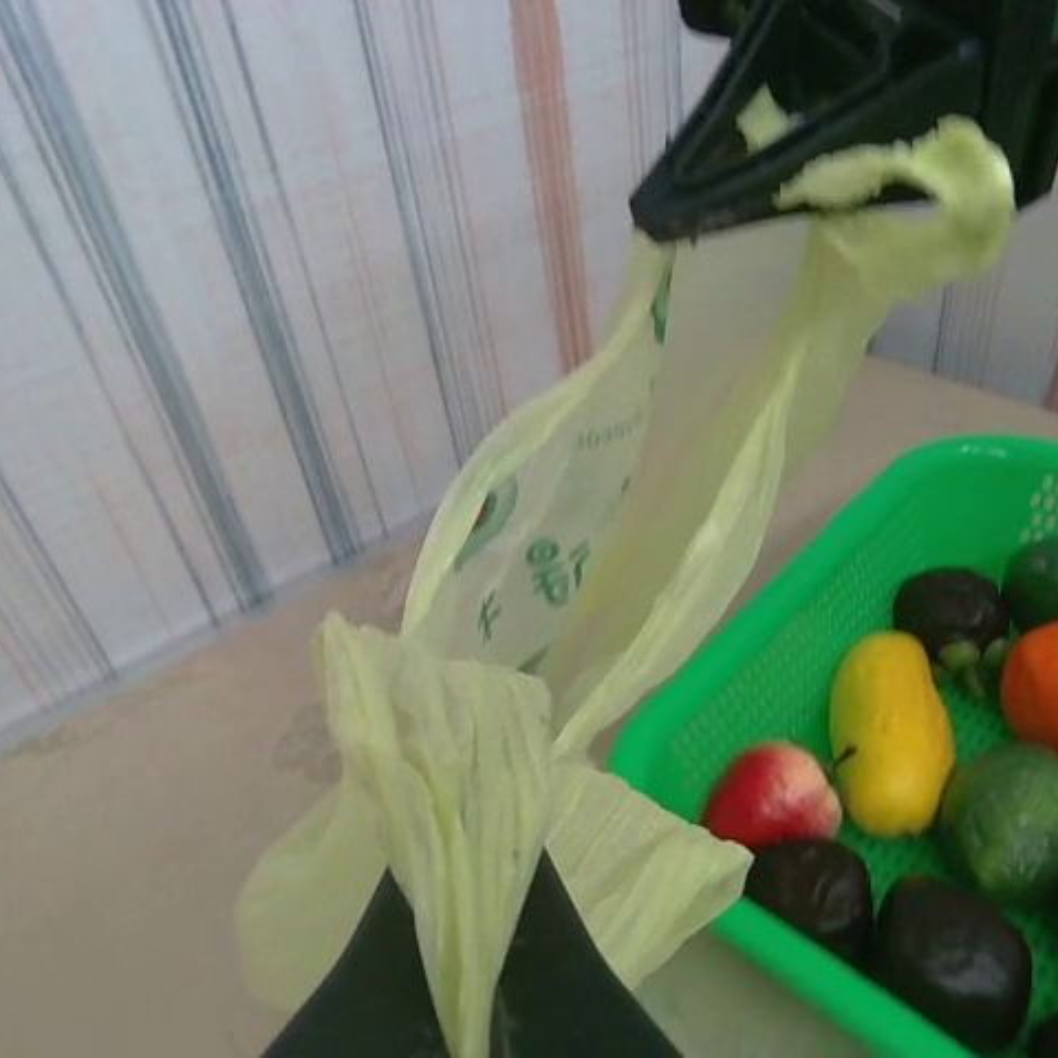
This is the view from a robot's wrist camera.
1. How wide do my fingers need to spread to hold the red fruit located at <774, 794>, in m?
0.056 meters
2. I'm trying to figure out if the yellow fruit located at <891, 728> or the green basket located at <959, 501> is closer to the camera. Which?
The yellow fruit
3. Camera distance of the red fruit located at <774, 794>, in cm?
39.5 centimeters
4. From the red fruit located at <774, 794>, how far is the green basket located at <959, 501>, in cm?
25.2 centimeters
